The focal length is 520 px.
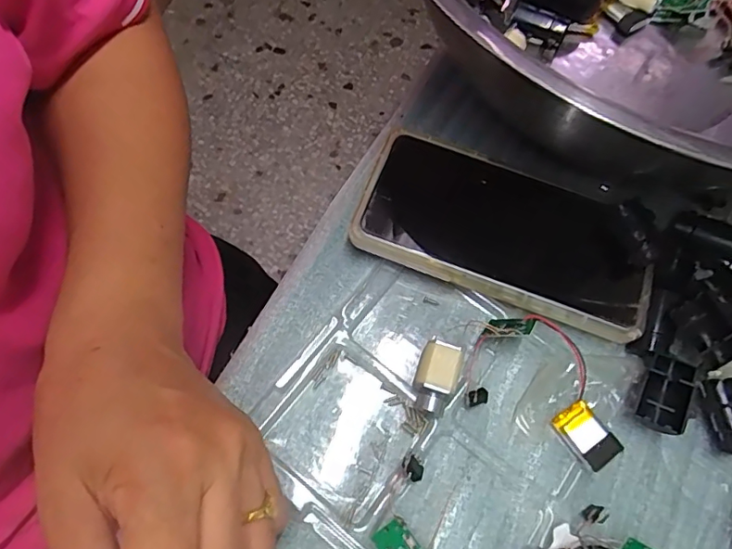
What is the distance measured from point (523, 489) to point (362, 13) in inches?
54.40

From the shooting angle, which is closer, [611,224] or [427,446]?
[427,446]

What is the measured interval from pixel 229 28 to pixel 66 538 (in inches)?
55.99

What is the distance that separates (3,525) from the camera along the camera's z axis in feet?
0.862

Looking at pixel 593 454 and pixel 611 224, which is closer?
pixel 593 454

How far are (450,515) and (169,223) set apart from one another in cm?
20.0

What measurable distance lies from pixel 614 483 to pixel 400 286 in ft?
0.485

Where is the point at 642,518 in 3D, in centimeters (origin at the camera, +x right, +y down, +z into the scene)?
(13.6, 12.0, 25.4)

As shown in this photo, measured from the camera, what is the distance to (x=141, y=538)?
0.155 metres

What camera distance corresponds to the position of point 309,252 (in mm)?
295

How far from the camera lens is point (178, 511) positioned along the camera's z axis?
16.3 centimetres

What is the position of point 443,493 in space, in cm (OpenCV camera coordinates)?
(3.8, 10.6, 25.0)

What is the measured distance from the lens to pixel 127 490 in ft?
0.523

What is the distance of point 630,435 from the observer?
0.267 metres

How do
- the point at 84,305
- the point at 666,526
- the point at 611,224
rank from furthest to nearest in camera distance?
1. the point at 611,224
2. the point at 666,526
3. the point at 84,305

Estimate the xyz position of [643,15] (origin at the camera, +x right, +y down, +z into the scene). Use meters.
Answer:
(0.193, -0.180, 0.359)

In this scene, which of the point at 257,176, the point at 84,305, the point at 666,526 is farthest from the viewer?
the point at 257,176

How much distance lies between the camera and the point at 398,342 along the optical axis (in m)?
0.277

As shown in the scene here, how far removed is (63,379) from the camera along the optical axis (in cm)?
18.8

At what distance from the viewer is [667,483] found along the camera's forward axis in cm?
26.2

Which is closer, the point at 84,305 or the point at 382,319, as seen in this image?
the point at 84,305

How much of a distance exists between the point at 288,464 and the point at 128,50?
24.1 centimetres

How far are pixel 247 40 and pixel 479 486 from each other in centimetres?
133.7
